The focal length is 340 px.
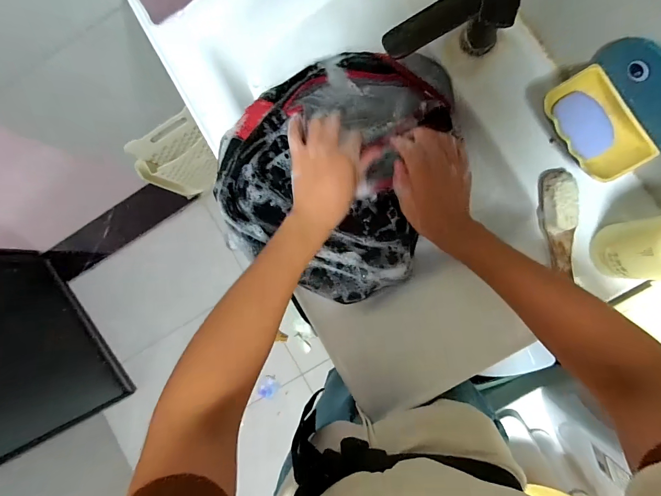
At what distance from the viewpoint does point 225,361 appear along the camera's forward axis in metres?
0.27

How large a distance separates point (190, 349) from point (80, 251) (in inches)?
56.02

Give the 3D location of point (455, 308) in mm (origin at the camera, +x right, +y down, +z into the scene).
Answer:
(182, 88, 492)

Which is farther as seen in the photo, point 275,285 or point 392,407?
point 392,407

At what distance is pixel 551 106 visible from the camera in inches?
16.17

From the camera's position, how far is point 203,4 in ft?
1.84

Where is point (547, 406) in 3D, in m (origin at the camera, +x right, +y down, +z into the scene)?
(0.536, 0.393, 0.839)

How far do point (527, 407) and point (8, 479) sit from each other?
128.6 centimetres

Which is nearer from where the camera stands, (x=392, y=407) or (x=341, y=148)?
(x=341, y=148)

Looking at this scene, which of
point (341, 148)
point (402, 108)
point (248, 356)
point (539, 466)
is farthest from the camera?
point (539, 466)

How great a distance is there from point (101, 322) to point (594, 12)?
73.10 inches

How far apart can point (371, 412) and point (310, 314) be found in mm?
161

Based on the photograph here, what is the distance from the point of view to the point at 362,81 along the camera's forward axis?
22.43 inches

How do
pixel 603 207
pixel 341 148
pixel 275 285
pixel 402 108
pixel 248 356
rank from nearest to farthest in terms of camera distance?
1. pixel 248 356
2. pixel 275 285
3. pixel 341 148
4. pixel 603 207
5. pixel 402 108

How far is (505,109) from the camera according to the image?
0.48m

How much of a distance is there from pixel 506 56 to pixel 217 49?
0.45 m

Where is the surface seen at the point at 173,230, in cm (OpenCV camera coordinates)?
(-69.9, -7.8, 150.8)

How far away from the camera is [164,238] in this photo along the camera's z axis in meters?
1.51

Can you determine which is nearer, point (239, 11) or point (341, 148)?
point (341, 148)

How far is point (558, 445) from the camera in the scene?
0.81 m

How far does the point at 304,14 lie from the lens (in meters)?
0.59

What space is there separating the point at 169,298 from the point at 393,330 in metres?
1.43

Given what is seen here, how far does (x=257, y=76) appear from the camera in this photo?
610mm
